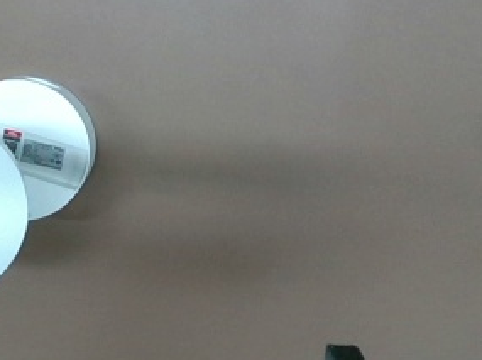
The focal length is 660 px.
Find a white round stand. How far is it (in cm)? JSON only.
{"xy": [36, 114], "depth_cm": 53.0}
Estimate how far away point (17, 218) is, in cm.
36.1
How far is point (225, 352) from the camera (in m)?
0.591
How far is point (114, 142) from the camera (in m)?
0.567
